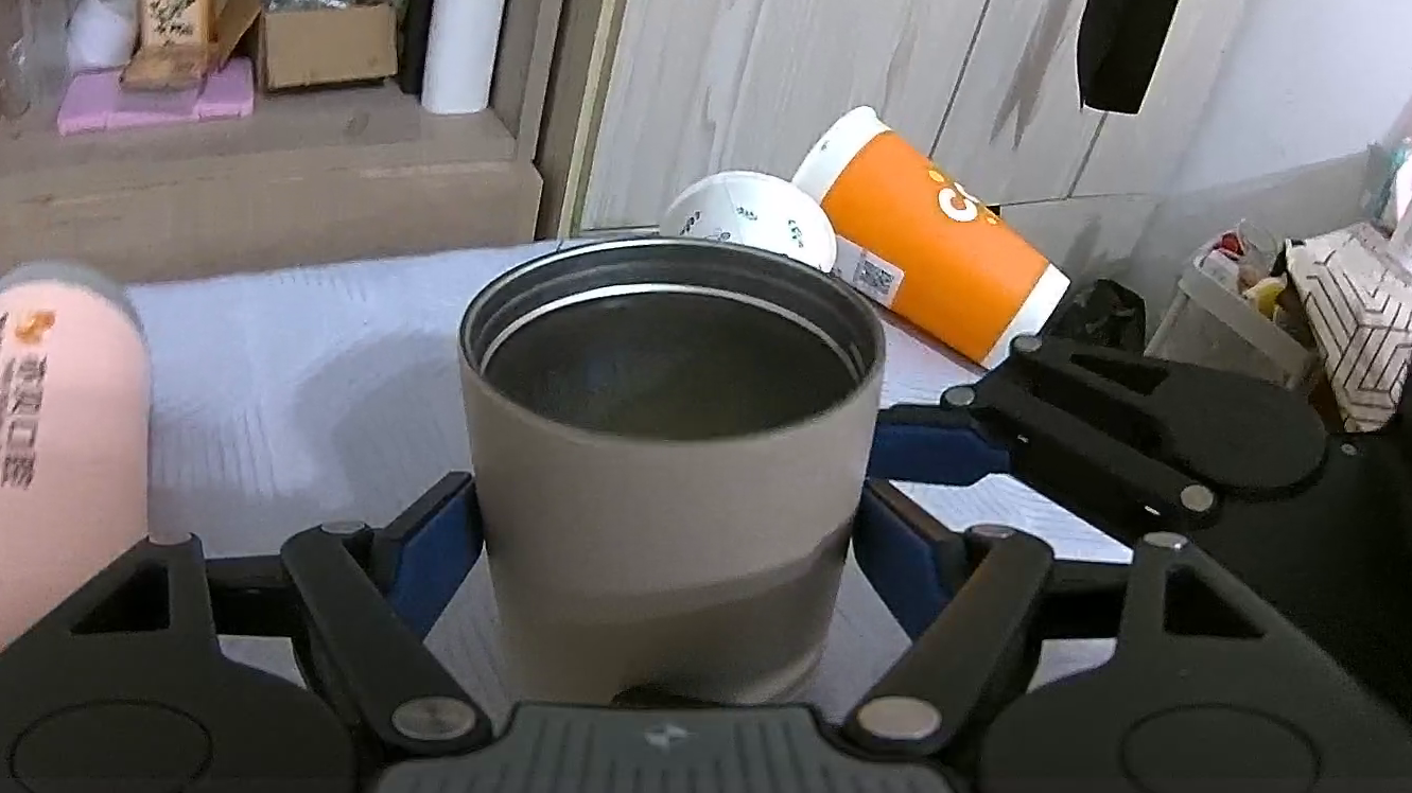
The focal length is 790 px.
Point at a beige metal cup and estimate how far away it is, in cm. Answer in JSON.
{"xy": [672, 403], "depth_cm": 15.1}
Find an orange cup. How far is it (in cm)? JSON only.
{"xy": [925, 250], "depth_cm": 34.7}
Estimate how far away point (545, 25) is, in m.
0.580
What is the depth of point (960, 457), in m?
0.165
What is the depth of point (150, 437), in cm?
21.4
